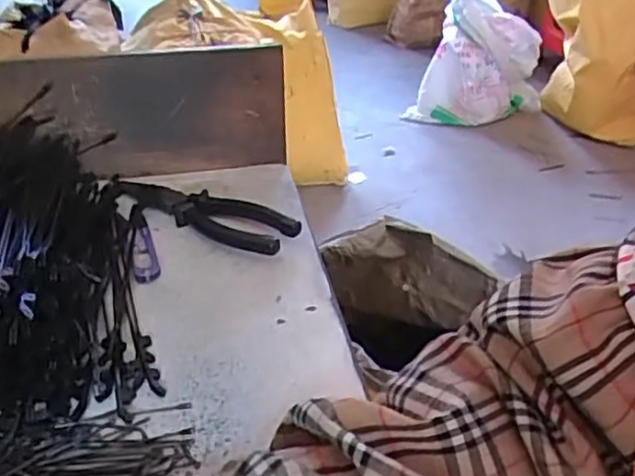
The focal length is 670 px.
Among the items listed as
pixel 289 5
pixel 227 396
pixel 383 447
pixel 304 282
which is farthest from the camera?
pixel 289 5

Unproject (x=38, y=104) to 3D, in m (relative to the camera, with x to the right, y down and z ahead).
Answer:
(-0.232, -0.111, 0.563)

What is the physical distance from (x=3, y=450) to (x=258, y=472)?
16.9cm

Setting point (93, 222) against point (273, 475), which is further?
point (93, 222)

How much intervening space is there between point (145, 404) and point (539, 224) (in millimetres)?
1703

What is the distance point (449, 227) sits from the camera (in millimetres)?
1943

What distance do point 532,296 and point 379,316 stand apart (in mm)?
652

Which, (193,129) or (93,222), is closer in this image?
(93,222)

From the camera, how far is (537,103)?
271.0 cm

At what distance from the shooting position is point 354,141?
2.384 m

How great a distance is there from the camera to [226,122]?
61.9 centimetres

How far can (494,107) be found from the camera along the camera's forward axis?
2.631 metres

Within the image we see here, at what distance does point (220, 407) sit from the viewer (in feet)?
1.288

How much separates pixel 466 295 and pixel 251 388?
50.6 cm

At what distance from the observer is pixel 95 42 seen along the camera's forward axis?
59.19 inches

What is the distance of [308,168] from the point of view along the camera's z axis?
2.075 metres

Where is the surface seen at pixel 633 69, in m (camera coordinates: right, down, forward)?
(1.141, -0.608, 2.379)

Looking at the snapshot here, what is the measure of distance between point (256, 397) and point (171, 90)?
1.029ft

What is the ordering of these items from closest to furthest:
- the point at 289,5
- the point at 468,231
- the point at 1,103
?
the point at 1,103, the point at 468,231, the point at 289,5

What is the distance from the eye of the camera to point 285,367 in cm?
42.0

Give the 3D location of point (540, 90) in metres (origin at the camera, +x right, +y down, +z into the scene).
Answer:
(0.911, -0.601, 2.699)

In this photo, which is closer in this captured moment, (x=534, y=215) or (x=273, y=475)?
(x=273, y=475)

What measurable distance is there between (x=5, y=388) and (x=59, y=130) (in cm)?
27.3
